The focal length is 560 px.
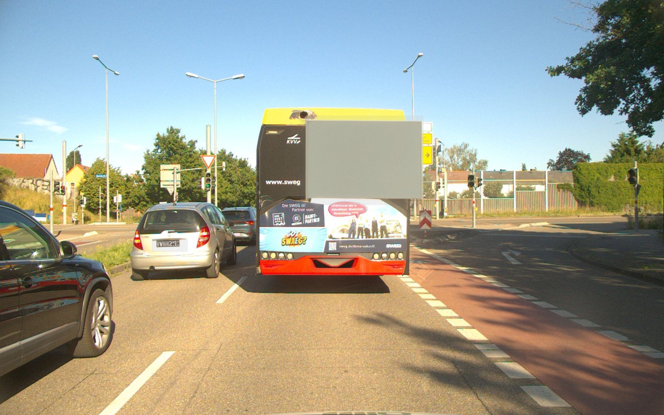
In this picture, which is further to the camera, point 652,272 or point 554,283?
point 652,272

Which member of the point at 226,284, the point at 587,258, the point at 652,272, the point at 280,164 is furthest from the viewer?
the point at 587,258

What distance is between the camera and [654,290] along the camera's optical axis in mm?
10473

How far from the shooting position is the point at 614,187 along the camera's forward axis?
6496cm

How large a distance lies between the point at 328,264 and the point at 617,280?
21.6 feet

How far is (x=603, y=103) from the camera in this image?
14682 millimetres

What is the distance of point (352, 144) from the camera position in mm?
8913

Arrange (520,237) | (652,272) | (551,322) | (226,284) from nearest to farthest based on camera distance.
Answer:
(551,322) → (226,284) → (652,272) → (520,237)

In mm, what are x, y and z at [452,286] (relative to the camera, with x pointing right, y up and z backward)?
(2182, -1490, -10558)

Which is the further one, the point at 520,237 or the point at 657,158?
the point at 657,158

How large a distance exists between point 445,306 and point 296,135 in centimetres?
349

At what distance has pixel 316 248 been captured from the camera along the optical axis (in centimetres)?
905

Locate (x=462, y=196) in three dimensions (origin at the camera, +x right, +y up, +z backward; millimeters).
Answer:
(14649, 897, -65552)

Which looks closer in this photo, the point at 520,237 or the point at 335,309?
the point at 335,309

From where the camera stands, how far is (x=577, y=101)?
48.6 feet

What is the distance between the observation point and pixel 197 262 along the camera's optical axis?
1134 cm

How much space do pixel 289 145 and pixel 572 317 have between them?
4.89 m

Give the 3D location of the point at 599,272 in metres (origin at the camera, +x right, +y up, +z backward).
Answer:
(6.16, -1.53, -13.15)

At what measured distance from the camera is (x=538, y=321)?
7.48m

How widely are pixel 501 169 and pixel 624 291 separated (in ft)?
187

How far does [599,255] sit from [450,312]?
9912 millimetres

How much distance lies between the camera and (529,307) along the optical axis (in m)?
8.57

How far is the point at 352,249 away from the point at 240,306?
6.47 ft
